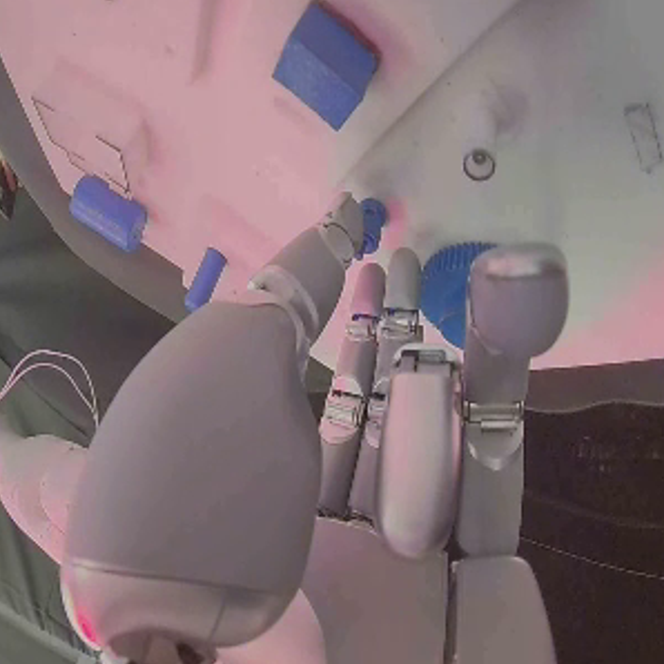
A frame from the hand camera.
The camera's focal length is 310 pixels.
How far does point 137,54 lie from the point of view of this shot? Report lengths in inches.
It's about 3.5 in away.
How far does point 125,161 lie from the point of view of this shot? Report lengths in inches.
It's about 5.3 in away.
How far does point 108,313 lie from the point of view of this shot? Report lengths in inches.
It's about 38.9 in away.
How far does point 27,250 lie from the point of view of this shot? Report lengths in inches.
It's about 31.6 in away.
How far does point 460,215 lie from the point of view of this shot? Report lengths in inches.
It's about 4.3 in away.
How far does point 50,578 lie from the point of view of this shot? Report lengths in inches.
It's about 25.7 in away.
